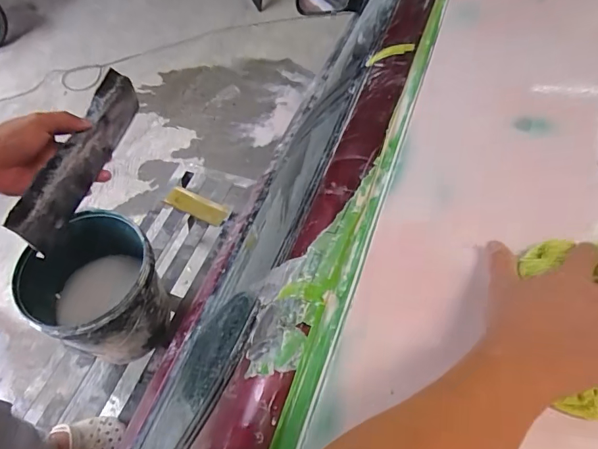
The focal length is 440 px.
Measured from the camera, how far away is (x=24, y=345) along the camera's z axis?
5.459ft

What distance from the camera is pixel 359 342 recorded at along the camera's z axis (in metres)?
0.413

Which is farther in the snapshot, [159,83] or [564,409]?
[159,83]

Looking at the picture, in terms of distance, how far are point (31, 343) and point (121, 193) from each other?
0.829 meters

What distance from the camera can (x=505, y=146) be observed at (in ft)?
1.734

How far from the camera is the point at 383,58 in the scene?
683 mm

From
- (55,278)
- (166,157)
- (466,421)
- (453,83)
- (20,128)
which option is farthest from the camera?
(166,157)

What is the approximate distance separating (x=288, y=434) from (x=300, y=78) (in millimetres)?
2506

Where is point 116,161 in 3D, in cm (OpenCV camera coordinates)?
(-95.1, -32.7, 223.2)

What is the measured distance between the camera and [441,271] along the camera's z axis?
44.2 centimetres

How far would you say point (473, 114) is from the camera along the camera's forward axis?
22.43 inches

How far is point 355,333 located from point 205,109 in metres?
2.263

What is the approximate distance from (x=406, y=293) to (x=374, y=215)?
10.2cm

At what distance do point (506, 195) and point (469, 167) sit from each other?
0.054 m

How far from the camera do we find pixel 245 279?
2.939ft

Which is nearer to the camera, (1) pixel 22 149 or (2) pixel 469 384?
(2) pixel 469 384

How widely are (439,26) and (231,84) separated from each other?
190.8 cm

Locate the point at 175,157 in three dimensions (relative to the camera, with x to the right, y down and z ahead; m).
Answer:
(-0.669, -0.362, 2.348)

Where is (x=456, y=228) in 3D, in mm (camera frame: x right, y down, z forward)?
(165, 4, 479)

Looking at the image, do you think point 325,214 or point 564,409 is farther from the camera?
point 325,214

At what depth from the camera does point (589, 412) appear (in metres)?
0.356

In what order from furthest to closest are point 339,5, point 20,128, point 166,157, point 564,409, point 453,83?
1. point 166,157
2. point 339,5
3. point 453,83
4. point 20,128
5. point 564,409

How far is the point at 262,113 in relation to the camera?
2.469 metres
